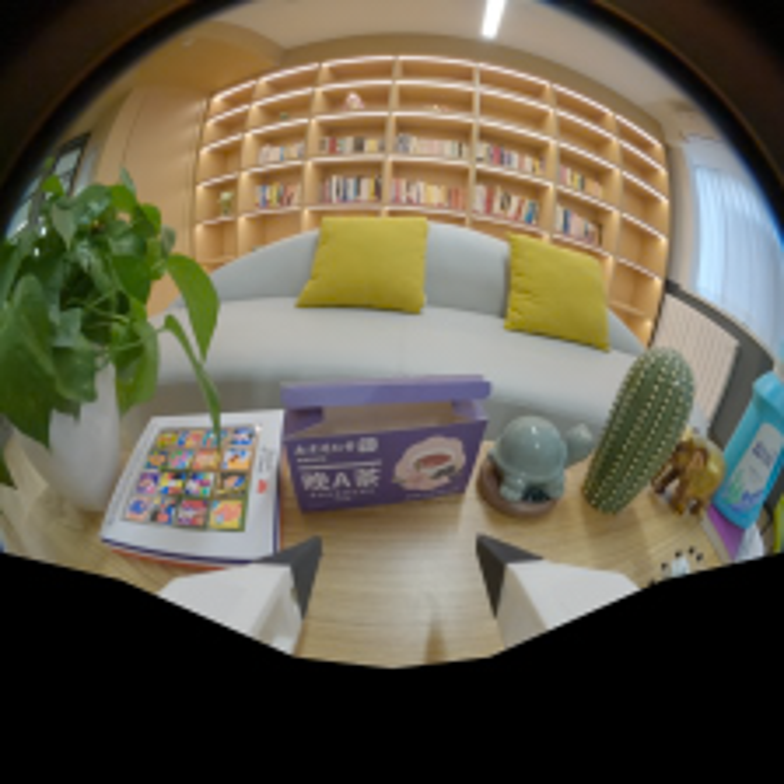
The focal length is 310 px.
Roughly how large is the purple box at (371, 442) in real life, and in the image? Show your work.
Physical size ≈ 15.6 cm
Endpoints: (284, 447), (480, 437)
Size in pixels = √((480 − 284)² + (447 − 437)²) = 196 px
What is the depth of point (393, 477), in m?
0.251
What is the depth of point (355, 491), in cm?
25.2
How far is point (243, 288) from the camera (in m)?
1.059
